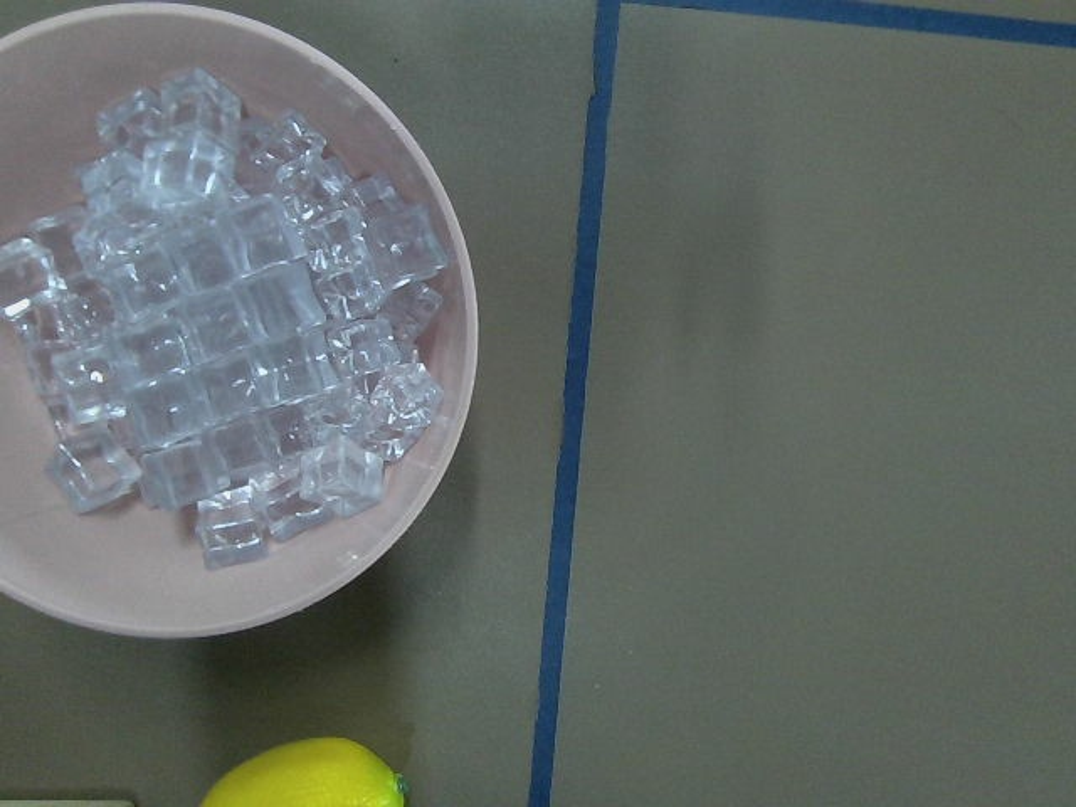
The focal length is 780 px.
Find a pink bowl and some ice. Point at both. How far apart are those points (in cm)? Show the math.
Pink bowl: pixel (121, 572), depth ~ 28.8 cm
Ice: pixel (91, 469), depth ~ 29.7 cm
Difference in the image plane ~ 4.1 cm
Depth difference = 29.7 - 28.8 = 0.9 cm
Total distance = sqrt(difference in the image plane**2 + depth difference**2) = sqrt(4.1**2 + 0.9**2) = 4.2 cm
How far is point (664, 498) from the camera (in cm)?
35.6
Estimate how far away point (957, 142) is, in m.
0.344
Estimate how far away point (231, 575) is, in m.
0.294
